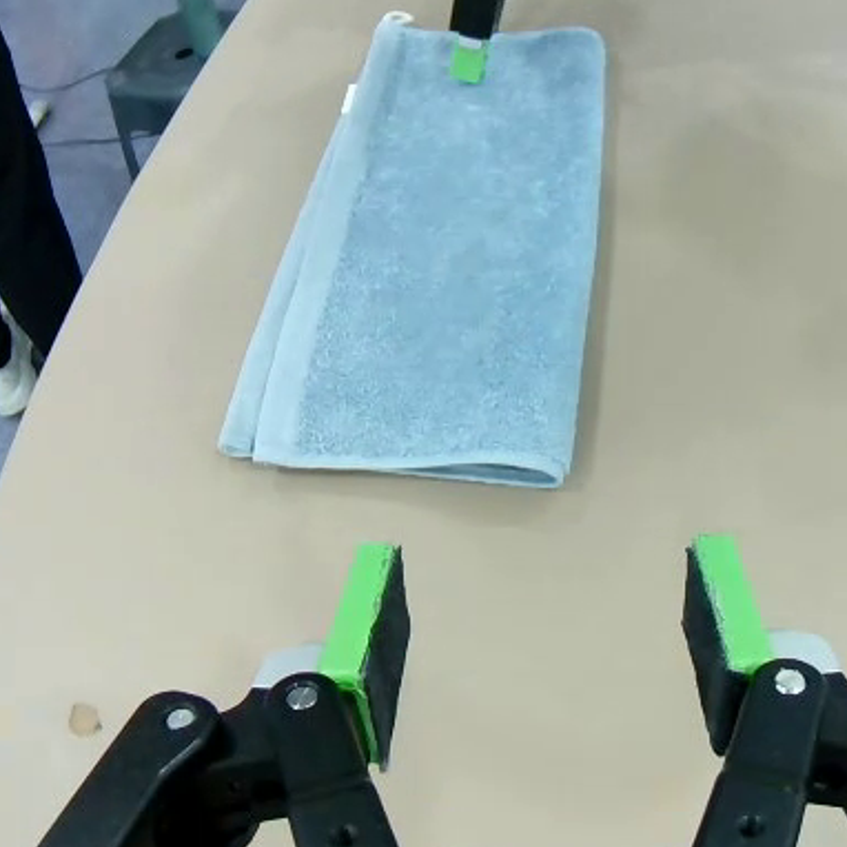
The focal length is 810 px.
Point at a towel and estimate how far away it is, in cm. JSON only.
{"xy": [417, 344], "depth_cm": 42.4}
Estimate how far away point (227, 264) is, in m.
0.454
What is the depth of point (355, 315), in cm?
43.4
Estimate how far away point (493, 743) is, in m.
0.322
